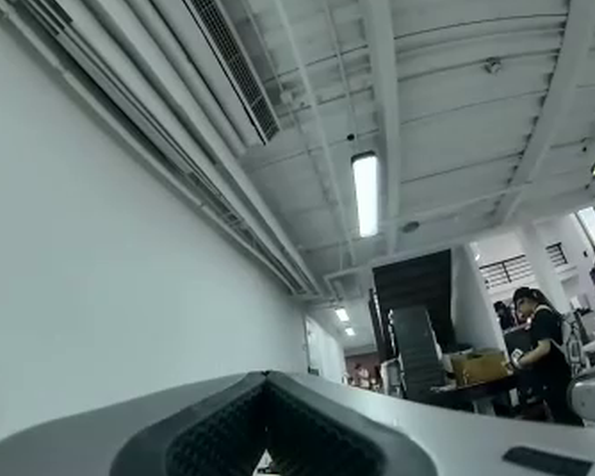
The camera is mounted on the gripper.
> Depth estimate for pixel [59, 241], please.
0.90 m from the camera.
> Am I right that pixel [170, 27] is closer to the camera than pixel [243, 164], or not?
yep
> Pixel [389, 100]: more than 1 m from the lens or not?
yep
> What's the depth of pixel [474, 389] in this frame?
About 2.61 m.
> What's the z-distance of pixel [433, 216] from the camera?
It's 3.30 m away.
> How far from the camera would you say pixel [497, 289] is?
3.84 m, roughly.
